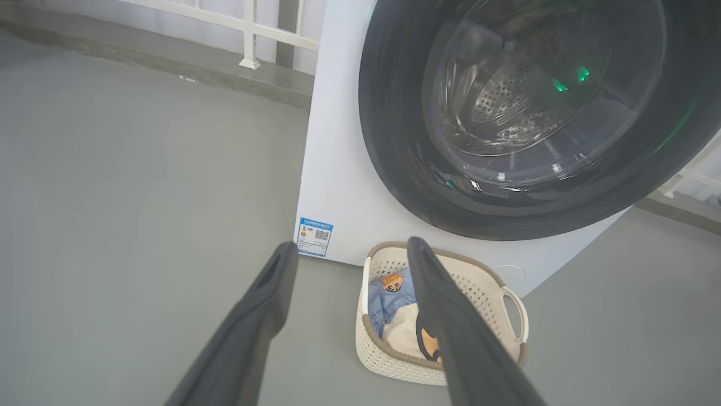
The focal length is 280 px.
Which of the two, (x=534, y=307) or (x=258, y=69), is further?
(x=258, y=69)

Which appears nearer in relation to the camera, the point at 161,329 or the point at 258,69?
the point at 161,329

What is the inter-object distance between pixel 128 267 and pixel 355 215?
0.424 meters

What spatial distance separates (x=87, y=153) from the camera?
66.5 centimetres

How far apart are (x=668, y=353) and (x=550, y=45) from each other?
0.890 m

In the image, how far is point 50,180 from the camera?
0.584m

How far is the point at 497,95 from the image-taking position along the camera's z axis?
0.412 metres

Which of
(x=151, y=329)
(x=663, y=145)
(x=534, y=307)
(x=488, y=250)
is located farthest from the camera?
(x=534, y=307)

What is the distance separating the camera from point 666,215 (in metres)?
1.282

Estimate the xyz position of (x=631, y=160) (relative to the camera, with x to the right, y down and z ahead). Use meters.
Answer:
(0.394, -0.054, 0.389)

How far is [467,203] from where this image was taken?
450 mm

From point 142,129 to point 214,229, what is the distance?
0.441 metres

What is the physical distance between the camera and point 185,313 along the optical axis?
47.0cm

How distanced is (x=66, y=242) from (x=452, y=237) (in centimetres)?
72.6

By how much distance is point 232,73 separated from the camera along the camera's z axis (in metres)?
1.063

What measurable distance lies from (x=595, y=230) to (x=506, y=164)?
236 mm

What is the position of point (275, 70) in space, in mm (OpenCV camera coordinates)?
(-341, -523, 1143)

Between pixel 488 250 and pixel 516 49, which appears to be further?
pixel 488 250

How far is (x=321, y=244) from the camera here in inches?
22.41

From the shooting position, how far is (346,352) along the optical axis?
49.4cm

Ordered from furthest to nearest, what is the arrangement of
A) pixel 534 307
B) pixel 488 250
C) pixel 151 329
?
pixel 534 307 > pixel 488 250 > pixel 151 329

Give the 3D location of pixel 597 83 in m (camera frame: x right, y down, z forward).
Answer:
(0.340, -0.163, 0.383)

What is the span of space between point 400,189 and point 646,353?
818mm
